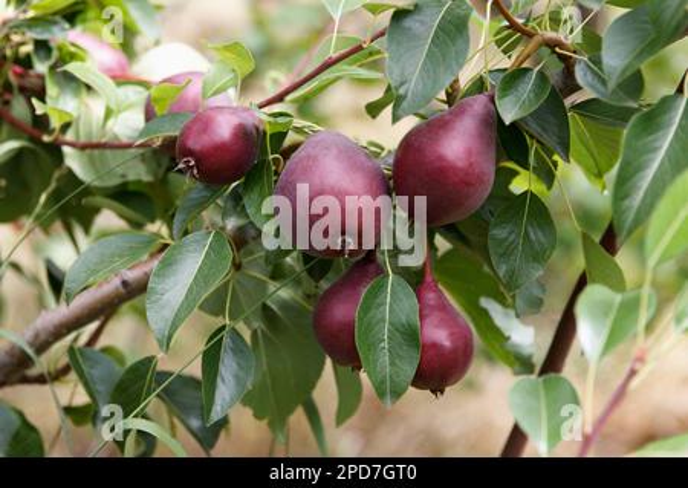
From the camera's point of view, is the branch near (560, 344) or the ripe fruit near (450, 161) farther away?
The branch
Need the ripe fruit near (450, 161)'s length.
Around 7.7 centimetres
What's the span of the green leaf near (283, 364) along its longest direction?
Around 8.7 centimetres
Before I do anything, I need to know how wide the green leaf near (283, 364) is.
Around 4.2 centimetres
